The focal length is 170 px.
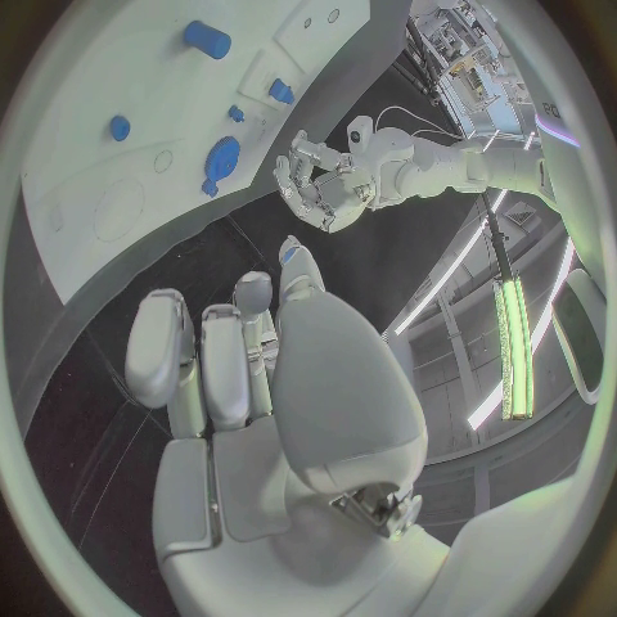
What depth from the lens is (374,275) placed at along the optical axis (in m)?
1.075

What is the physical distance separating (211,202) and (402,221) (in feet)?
3.426

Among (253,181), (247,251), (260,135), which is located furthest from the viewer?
(247,251)

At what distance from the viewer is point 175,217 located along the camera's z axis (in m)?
0.213

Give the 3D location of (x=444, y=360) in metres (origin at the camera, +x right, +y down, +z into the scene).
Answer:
(2.201, 0.662, 2.102)

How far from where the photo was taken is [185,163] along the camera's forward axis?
160 mm

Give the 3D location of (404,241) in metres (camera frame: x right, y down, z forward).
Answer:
(0.655, -0.342, 0.968)

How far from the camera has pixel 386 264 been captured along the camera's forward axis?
104.1 cm

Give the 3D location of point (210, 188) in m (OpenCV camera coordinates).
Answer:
(-0.144, -0.150, 0.224)

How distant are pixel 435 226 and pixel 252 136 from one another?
1.211 meters

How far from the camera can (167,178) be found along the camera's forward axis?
0.148 metres

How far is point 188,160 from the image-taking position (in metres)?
0.160

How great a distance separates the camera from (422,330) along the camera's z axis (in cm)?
266.2

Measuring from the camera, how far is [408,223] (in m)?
0.913

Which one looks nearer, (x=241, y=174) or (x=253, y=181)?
(x=241, y=174)

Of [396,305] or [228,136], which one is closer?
[228,136]

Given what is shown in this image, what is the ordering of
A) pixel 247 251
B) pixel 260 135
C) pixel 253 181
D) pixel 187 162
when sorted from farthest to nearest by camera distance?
pixel 247 251, pixel 253 181, pixel 260 135, pixel 187 162

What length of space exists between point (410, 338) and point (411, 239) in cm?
233.5

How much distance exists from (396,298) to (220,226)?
3.882 ft

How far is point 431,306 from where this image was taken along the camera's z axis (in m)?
2.607

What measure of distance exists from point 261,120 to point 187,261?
545 mm

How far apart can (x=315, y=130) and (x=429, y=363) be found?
9.786 feet

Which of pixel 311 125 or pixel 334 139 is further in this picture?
pixel 334 139
